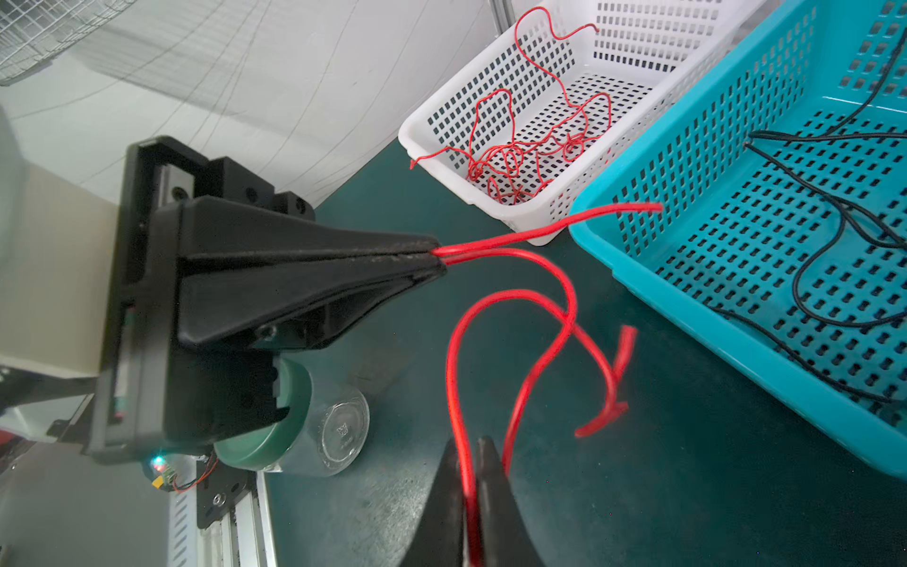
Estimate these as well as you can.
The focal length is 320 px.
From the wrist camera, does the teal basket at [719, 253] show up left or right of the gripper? Right
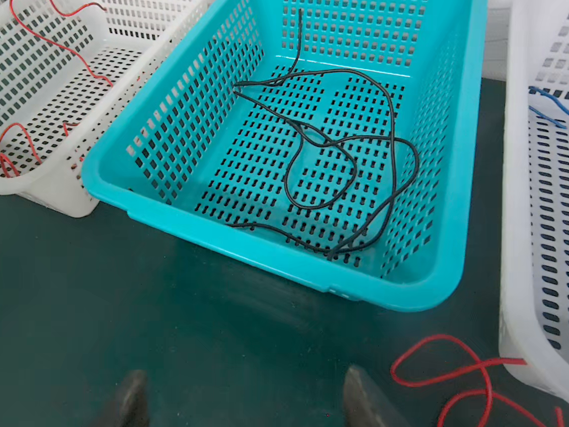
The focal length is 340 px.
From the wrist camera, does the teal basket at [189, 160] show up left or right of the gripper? Left
